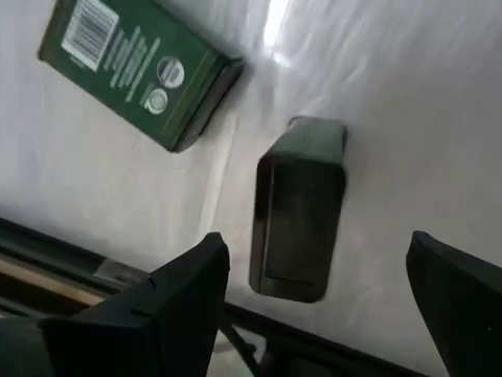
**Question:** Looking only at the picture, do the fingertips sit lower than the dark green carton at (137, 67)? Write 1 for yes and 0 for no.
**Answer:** 1

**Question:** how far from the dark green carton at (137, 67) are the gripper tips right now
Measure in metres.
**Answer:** 0.131 m

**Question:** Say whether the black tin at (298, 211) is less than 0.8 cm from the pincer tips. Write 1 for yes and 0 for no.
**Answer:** 0

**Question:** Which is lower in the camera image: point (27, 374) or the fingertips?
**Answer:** point (27, 374)

